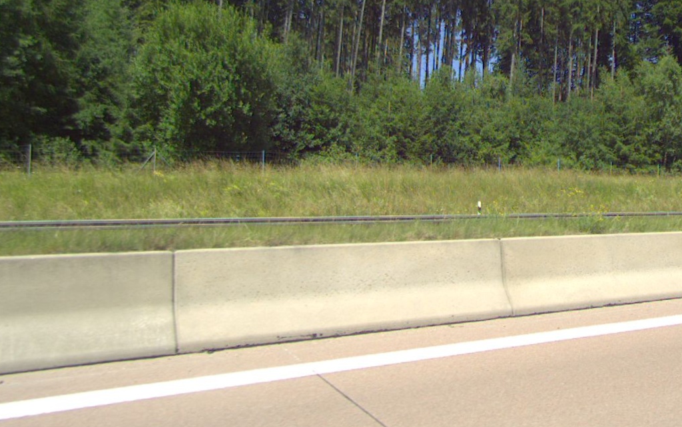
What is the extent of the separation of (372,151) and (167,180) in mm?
14741

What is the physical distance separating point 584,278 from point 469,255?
162cm

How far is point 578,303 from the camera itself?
7.35 m

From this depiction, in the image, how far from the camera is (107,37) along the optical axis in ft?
127

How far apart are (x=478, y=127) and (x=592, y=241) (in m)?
39.1

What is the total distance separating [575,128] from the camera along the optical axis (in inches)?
2045

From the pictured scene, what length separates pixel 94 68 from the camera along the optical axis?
36.9m

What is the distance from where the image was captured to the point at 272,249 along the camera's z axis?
627 cm

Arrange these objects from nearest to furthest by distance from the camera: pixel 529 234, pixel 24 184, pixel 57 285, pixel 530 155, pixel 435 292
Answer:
pixel 57 285, pixel 435 292, pixel 529 234, pixel 24 184, pixel 530 155

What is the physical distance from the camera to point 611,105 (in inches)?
2106

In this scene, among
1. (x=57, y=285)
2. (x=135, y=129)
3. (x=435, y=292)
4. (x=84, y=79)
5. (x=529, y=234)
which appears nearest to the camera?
(x=57, y=285)

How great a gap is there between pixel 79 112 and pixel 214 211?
12.2 meters

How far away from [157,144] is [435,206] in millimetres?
14098

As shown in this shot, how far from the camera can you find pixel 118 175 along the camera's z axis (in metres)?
28.7

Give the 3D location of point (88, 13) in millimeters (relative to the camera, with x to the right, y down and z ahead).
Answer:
(-14137, -10928, 39090)

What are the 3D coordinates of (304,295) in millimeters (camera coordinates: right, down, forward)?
(-323, 738, 6362)

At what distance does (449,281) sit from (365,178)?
26.3 m

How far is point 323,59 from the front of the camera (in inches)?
1744

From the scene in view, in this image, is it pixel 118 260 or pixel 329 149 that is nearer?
pixel 118 260

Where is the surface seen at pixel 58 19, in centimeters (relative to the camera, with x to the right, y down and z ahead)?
(-1460, -981, 3634)

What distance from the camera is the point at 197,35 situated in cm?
3660

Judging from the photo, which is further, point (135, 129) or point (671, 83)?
point (671, 83)

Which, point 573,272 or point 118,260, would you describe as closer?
point 118,260
